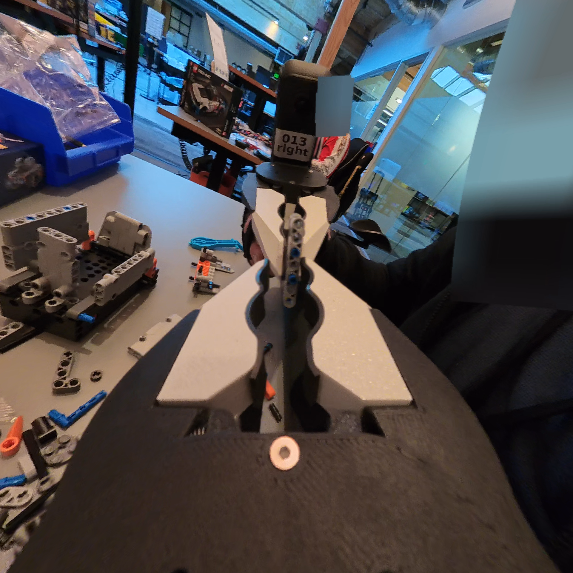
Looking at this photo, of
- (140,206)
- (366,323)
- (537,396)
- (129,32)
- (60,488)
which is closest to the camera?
(60,488)

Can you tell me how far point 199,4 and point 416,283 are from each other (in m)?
7.607

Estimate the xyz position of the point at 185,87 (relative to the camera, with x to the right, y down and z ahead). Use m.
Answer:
(-0.629, -1.245, 1.502)

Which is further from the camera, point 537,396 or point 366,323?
point 537,396

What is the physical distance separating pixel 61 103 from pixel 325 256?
47.5 centimetres

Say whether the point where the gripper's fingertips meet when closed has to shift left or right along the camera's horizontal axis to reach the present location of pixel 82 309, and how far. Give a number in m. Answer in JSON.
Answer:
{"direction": "left", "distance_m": 0.159}

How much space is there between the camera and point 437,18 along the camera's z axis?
10.744 feet

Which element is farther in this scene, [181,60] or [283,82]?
[181,60]

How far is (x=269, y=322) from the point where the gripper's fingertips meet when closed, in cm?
18.3

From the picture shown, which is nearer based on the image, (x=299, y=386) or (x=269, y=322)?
(x=299, y=386)

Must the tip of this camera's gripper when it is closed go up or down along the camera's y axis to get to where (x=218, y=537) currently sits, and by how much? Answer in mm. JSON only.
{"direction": "down", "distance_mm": 56}

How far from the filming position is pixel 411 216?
151.33 inches

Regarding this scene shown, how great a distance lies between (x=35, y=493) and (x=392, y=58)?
6.244 meters

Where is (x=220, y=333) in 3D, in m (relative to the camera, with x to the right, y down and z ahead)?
(-0.023, 0.016, 0.083)

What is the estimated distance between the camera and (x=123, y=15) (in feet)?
12.568

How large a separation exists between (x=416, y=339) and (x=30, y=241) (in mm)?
376

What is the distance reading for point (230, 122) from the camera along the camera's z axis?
4.668ft

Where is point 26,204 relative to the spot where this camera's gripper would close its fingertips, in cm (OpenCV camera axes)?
(-31.4, -8.3, 13.9)

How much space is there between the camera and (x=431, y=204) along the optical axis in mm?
3489

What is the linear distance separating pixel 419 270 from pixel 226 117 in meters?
1.534

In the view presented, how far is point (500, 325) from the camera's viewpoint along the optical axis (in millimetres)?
225

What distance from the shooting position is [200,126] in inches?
55.32

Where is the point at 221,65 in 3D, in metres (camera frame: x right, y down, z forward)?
(-0.459, -1.556, 1.693)

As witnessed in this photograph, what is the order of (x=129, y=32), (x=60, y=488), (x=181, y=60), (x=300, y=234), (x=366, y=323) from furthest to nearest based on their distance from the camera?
(x=181, y=60) → (x=129, y=32) → (x=300, y=234) → (x=366, y=323) → (x=60, y=488)

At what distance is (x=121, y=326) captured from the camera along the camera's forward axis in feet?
0.748

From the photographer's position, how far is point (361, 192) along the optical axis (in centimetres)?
413.7

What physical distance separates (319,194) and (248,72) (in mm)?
2694
